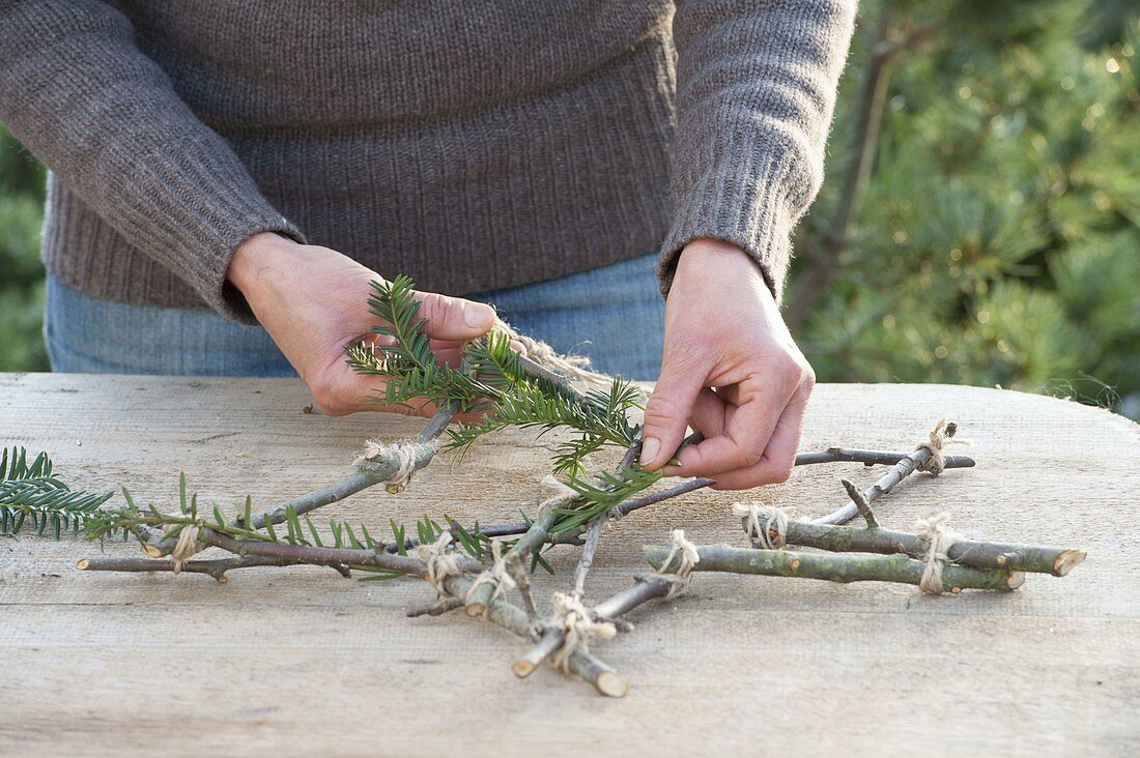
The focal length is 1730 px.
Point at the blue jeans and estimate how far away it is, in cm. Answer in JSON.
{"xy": [230, 347], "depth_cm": 120.4}
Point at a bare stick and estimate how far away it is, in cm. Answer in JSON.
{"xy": [836, 565], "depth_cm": 82.6}
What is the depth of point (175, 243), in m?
1.05
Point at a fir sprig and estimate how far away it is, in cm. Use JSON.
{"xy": [269, 532], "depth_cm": 82.6}
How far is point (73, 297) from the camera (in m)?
1.24
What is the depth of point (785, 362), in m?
0.89
